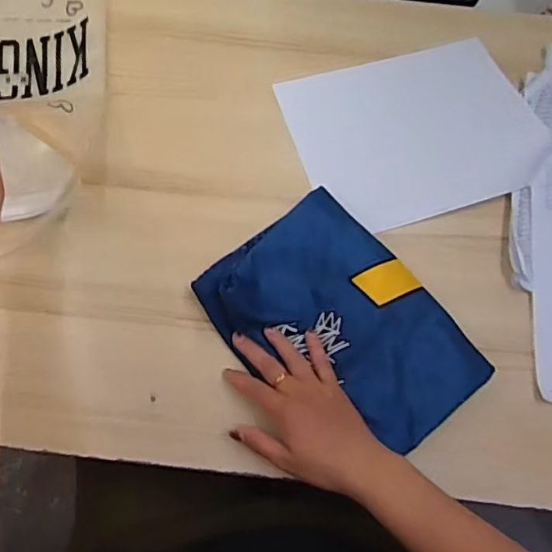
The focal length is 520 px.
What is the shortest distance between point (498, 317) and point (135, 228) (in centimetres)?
39.4

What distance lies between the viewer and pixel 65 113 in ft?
1.67

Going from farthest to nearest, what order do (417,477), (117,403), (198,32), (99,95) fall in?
1. (198,32)
2. (99,95)
3. (117,403)
4. (417,477)

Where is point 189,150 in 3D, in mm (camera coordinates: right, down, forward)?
(-101, -146, 588)

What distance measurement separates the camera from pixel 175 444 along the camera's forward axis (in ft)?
1.63

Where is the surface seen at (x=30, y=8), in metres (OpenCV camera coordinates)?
(-0.305, -0.333, 0.590)

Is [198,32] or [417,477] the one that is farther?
[198,32]

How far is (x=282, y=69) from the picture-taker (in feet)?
2.12

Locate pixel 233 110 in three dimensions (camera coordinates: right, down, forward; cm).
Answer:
(-5.3, -20.0, 61.5)

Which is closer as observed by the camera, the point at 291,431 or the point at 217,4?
the point at 291,431

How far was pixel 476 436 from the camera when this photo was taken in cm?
56.7

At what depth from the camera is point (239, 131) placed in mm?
607

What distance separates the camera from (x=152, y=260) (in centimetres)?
53.9

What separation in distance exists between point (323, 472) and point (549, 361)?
0.28 metres

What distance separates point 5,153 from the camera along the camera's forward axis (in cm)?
50.0

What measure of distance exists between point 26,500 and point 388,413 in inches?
31.85

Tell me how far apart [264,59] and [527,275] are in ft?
1.28

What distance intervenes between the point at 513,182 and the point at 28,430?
0.58m

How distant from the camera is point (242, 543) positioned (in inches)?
18.84

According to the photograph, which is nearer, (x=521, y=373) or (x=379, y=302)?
(x=379, y=302)

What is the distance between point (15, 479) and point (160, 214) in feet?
2.55

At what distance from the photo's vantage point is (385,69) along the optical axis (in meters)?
0.65

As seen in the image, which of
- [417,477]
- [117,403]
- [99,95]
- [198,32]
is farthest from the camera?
[198,32]
